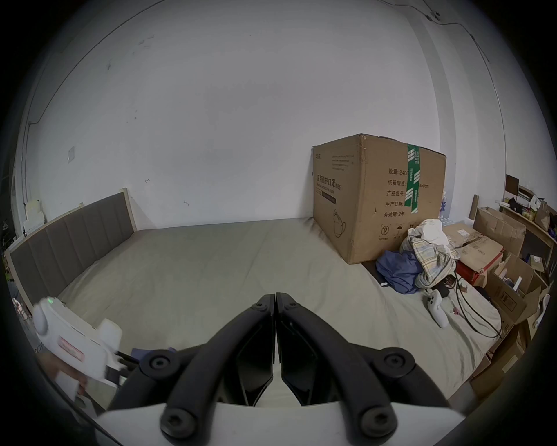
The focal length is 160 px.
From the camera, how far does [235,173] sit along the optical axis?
1.056m

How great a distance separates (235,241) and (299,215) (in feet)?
1.755

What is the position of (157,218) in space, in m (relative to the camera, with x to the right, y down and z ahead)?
(-0.978, -0.044, 1.108)

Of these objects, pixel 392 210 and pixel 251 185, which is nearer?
pixel 392 210

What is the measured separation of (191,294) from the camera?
0.482m

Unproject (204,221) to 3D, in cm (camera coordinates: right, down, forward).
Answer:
(-55.7, -1.4, 115.9)

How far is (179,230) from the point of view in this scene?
1.035 meters

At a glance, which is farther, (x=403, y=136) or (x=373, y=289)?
(x=403, y=136)

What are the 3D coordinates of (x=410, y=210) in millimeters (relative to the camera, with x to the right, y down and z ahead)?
(556, -56, 551)

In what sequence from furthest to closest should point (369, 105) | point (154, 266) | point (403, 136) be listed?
1. point (403, 136)
2. point (369, 105)
3. point (154, 266)

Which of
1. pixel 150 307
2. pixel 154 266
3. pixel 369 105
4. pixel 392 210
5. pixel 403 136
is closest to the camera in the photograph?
pixel 150 307

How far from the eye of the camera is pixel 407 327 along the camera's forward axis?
11.86 inches

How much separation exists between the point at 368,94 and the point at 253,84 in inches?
33.28

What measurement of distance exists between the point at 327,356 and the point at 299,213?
1.162 m

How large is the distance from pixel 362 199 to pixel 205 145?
100.3cm

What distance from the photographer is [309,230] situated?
953mm

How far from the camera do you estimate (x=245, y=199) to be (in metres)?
1.126

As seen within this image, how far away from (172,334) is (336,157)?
2.907 ft

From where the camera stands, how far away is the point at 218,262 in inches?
26.51

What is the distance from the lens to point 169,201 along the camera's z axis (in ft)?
3.529

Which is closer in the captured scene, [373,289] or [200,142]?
[373,289]

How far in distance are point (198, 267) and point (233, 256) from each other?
0.165 meters

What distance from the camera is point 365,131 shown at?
3.259 feet
